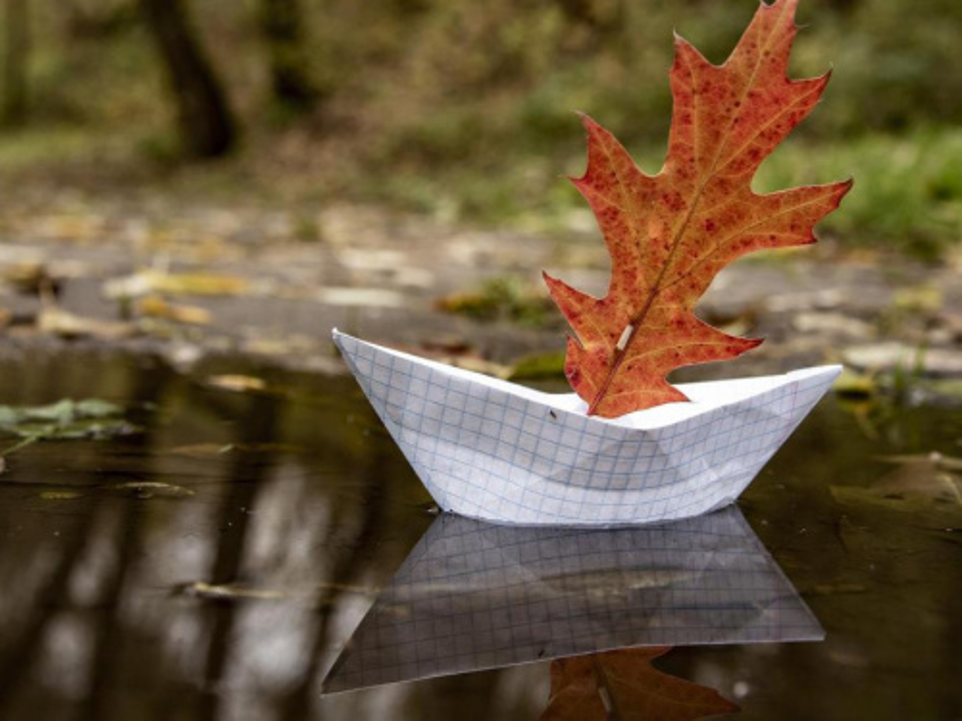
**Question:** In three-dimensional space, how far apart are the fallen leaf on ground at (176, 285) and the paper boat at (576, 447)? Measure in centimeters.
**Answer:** Straight line: 66.2 cm.

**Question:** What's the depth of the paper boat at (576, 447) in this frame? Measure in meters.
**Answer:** Roughly 0.539 m.

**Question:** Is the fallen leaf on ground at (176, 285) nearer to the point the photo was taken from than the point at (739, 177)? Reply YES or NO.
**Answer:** NO

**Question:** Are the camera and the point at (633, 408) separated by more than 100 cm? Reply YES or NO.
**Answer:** NO

